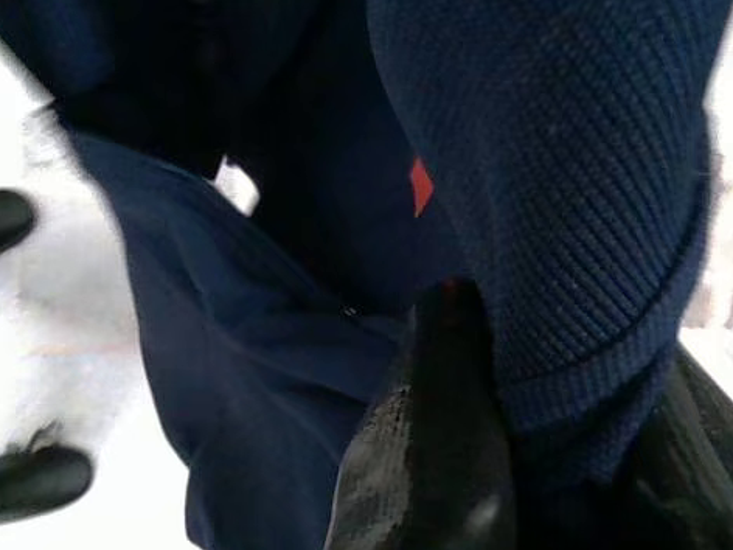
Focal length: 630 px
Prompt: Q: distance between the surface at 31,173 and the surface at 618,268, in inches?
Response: Around 30.5 inches, point to point.

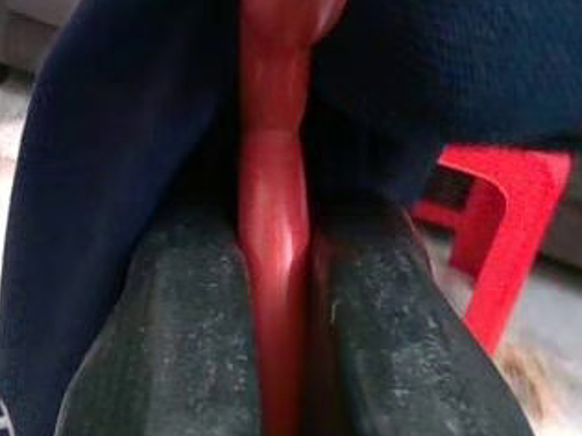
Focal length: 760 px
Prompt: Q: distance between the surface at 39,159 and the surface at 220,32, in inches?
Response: Around 1.1 inches, point to point.

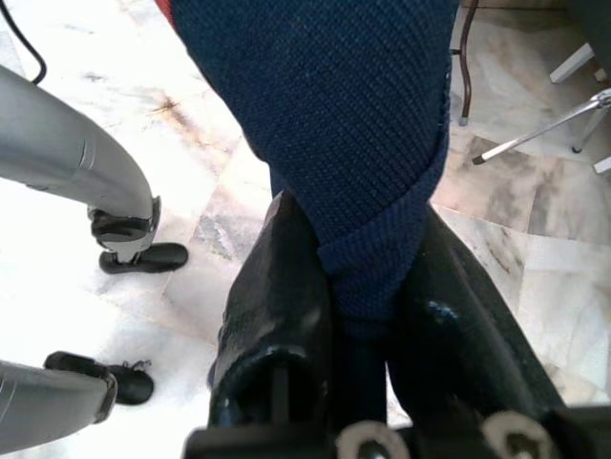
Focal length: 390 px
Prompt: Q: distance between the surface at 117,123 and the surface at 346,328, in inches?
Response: Around 41.1 inches, point to point.

